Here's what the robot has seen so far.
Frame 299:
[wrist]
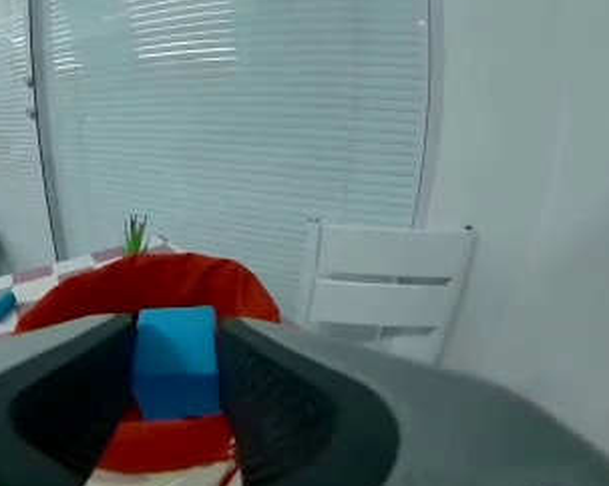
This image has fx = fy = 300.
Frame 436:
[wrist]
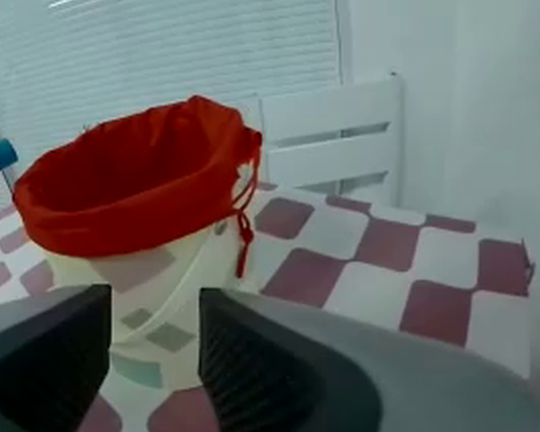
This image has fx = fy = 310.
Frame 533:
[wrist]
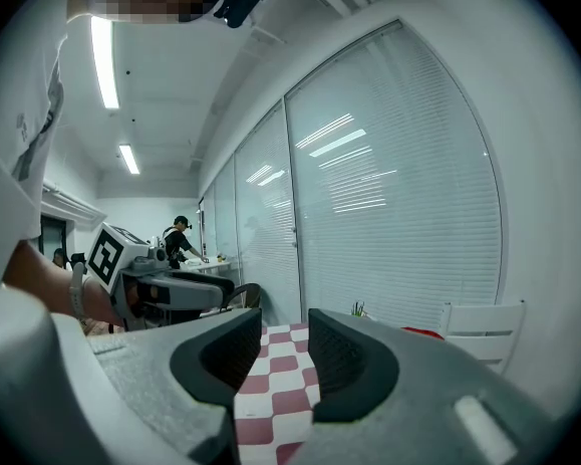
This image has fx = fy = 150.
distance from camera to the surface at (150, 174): 299.6 centimeters
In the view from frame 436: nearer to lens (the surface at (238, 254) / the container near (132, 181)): the surface at (238, 254)
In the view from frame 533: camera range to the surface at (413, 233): 55.9 centimeters
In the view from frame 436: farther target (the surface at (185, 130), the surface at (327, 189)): the surface at (327, 189)
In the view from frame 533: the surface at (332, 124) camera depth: 82.1 centimeters
